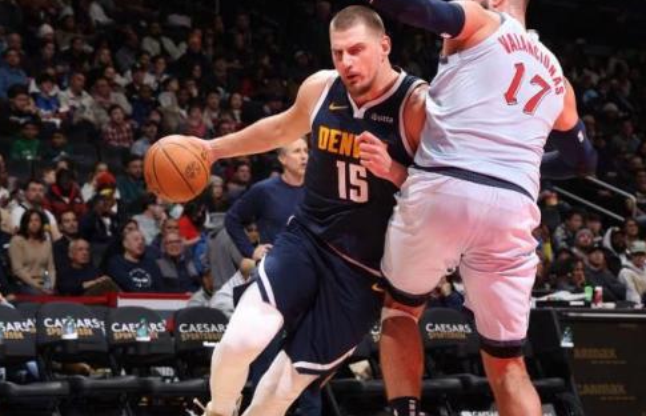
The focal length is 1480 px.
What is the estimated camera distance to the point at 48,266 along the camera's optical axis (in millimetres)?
13719

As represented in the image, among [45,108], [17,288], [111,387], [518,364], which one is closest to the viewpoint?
[518,364]

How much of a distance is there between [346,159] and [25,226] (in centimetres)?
801

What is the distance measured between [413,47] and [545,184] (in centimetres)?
426

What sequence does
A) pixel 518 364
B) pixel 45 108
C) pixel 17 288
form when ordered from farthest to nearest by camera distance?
pixel 45 108, pixel 17 288, pixel 518 364

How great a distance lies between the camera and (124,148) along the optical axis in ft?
57.8

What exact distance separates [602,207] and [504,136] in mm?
16799

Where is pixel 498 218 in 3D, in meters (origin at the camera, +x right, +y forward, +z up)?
(0.66, 5.55, -0.04)

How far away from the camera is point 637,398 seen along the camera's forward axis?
1341 centimetres

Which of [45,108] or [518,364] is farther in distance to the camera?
[45,108]

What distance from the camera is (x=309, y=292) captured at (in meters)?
6.09

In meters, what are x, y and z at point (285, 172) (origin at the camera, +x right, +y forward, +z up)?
(-0.26, 10.47, 0.25)

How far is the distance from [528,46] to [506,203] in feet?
1.97

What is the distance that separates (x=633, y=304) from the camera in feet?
47.4

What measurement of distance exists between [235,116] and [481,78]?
13.3 metres

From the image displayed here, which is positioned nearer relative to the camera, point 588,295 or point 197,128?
point 588,295

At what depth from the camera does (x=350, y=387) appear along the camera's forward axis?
12.1 meters

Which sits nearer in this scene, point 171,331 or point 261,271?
point 261,271

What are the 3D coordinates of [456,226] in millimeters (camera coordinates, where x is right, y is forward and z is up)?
(497, 5543, -67)

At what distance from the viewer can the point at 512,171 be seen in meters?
5.60

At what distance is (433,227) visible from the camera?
5.60m

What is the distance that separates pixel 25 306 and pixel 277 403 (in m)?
5.68

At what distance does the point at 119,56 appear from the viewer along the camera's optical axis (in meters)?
19.7
